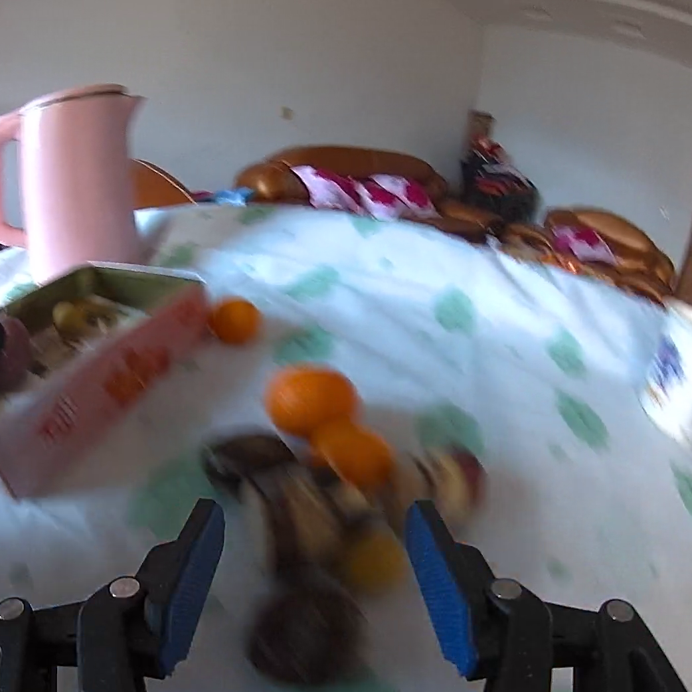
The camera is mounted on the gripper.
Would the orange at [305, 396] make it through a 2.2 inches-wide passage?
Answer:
Yes.
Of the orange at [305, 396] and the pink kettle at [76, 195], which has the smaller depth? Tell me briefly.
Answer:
It looks like the orange is nearer.
